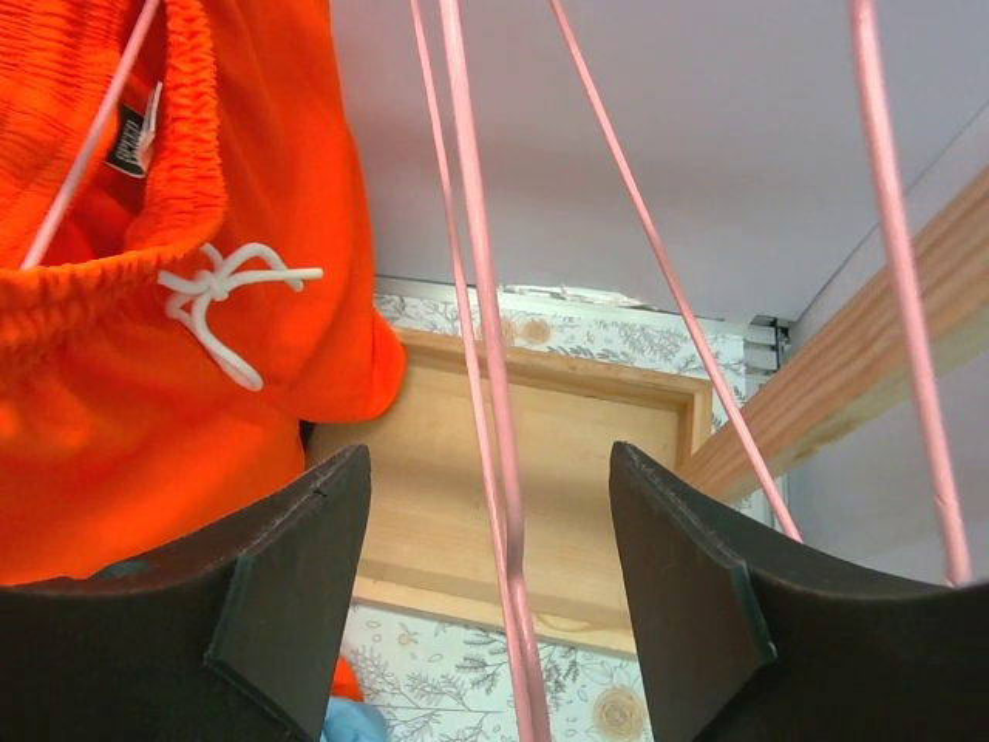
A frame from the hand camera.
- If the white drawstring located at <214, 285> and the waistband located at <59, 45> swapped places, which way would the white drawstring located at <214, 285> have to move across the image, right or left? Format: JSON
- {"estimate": "left"}
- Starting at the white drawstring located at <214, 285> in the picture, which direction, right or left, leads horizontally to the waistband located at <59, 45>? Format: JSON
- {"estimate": "left"}
